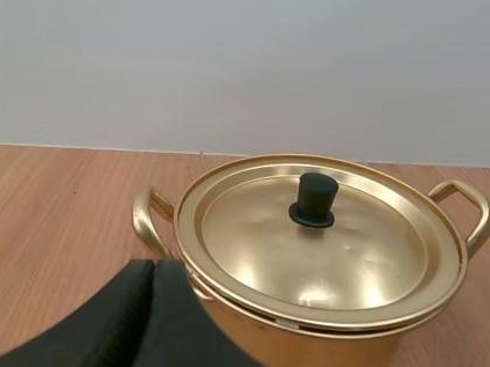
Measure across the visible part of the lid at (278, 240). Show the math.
Actual size ≈ 16.2 cm
Edge pixels: (177, 235), (464, 250)
Size in pixels = √((464 − 177)² + (250 − 235)²) = 287 px
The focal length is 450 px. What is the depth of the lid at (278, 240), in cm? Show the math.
Depth = focal length × actual size / size in pixels = 450 × 16.2 / 287 = 25.4 cm
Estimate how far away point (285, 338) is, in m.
0.219
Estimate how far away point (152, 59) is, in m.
0.456
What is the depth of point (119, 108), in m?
0.483
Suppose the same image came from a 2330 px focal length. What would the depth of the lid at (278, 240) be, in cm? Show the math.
Depth = focal length × actual size / size in pixels = 2330 × 16.2 / 287 = 131.5 cm
